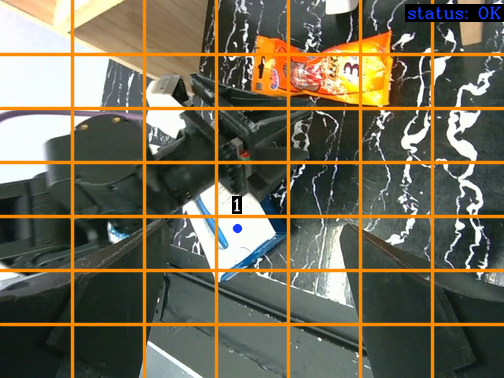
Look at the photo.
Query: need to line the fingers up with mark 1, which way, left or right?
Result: From what I can see, left.
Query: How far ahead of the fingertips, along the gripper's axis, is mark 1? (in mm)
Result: I'd say 131mm.
